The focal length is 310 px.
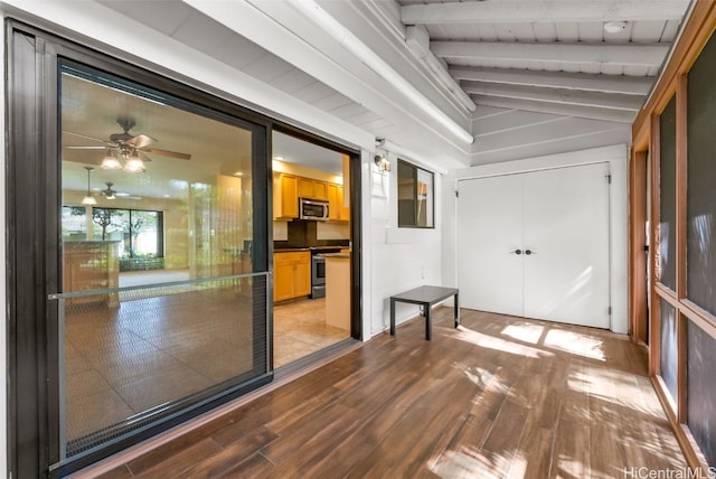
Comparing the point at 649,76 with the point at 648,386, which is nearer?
the point at 648,386

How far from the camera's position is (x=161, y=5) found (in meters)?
1.51

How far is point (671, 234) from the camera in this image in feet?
6.66

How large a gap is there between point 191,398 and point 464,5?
3327 millimetres

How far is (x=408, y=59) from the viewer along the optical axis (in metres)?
2.80

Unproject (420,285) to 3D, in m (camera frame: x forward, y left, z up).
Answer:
(4.49, -0.90, -0.67)

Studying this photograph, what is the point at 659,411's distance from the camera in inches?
80.7

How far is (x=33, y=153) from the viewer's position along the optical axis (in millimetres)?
1401

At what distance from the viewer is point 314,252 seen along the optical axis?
19.5ft

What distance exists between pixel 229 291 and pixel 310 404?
3.21 ft

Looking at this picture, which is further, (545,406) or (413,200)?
(413,200)

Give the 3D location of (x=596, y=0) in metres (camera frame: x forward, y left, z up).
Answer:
(1.96, -1.51, 1.51)

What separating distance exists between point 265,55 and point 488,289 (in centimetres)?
416

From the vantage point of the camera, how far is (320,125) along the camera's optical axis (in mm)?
2775

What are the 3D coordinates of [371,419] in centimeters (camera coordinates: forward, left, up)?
(201, -9, -116)

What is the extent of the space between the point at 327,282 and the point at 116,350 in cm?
262

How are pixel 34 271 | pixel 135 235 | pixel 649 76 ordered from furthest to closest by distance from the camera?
1. pixel 649 76
2. pixel 135 235
3. pixel 34 271

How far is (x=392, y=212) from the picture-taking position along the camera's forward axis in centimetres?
396

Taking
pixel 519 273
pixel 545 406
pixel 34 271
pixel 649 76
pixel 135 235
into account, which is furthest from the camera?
pixel 519 273

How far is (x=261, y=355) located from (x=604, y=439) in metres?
2.27

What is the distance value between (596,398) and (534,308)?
7.13 ft

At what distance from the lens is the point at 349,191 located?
3502 mm
